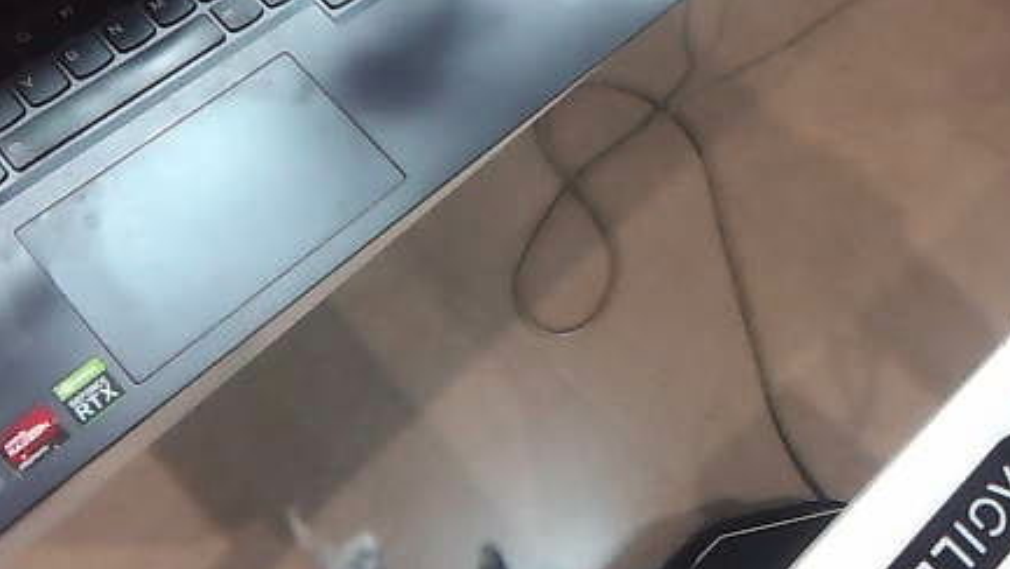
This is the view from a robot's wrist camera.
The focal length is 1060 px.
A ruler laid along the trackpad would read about 11.7 centimetres.
